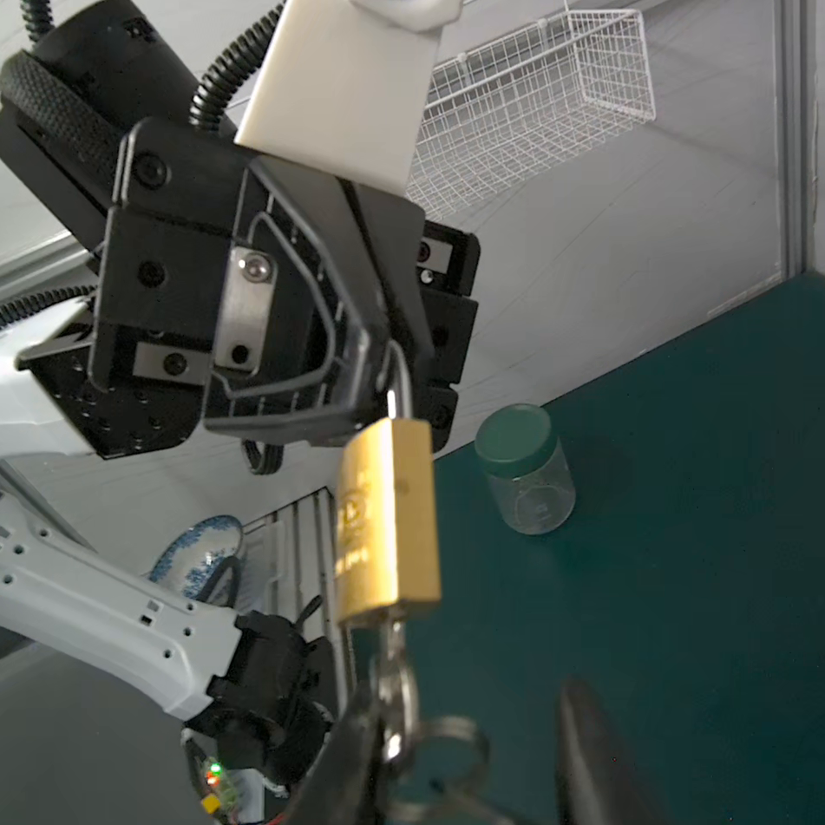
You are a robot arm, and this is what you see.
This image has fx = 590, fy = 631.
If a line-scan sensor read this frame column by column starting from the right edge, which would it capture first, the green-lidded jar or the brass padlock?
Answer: the green-lidded jar
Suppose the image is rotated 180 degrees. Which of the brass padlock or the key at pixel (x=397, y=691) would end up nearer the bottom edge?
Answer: the brass padlock
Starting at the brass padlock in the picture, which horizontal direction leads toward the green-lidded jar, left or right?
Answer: right
